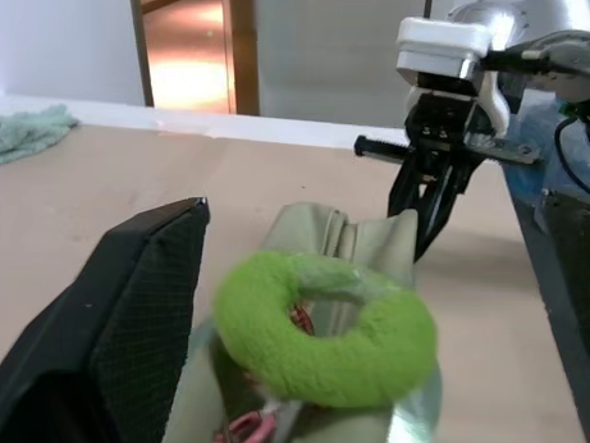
[INFO] depth of the green plush keychain at (366, 366): 16.7 cm.
[INFO] real length of the green plush keychain at (366, 366): 8.3 cm.
